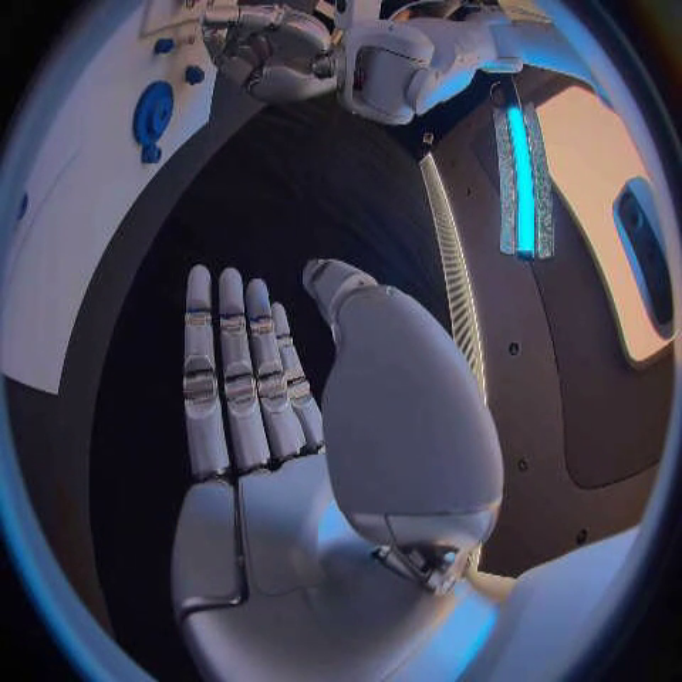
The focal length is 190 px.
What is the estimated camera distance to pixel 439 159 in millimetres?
1857

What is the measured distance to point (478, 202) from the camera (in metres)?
1.401

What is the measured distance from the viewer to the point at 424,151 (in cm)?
205.6

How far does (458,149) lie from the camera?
5.248 ft
